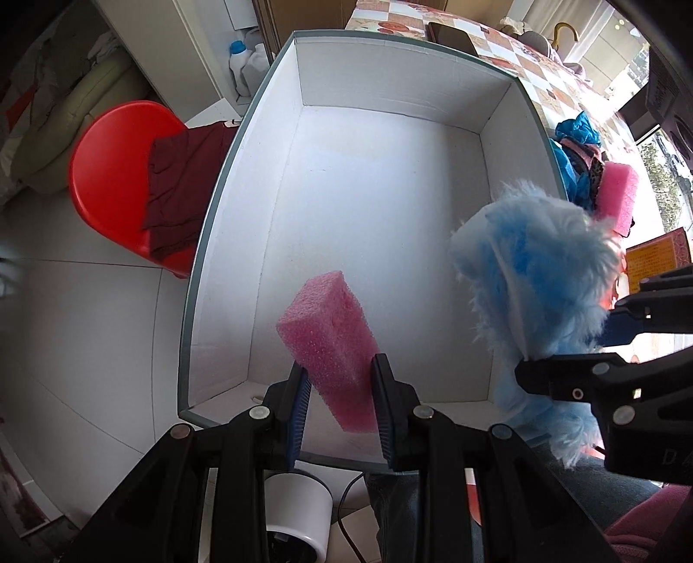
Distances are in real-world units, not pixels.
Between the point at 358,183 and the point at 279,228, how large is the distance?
7.9cm

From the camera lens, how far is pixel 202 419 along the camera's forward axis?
100mm

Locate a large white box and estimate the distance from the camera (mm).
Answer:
(381, 208), 215 mm

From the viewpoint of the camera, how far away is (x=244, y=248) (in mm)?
163

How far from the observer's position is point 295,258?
0.209m

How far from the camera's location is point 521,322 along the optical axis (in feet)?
0.292

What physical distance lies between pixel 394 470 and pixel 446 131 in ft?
0.972

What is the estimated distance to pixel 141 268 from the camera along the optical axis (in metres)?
0.781

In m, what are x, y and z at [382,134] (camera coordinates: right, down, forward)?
(0.042, -0.159, 0.226)

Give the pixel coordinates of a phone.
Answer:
(453, 36)

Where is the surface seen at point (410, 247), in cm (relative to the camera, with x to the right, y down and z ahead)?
(5.8, -3.9, 21.1)

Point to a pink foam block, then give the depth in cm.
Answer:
(329, 342), 10.0 cm

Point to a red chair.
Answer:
[117, 173]

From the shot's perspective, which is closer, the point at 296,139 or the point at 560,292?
the point at 560,292

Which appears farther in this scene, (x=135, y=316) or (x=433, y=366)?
(x=135, y=316)

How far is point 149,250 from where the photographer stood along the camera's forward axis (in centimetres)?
47.6

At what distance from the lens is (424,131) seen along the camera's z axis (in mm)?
228

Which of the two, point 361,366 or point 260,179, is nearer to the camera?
point 361,366

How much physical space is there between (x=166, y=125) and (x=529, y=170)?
664mm

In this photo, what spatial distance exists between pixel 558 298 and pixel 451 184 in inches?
7.11

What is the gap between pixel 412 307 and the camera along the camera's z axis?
204mm
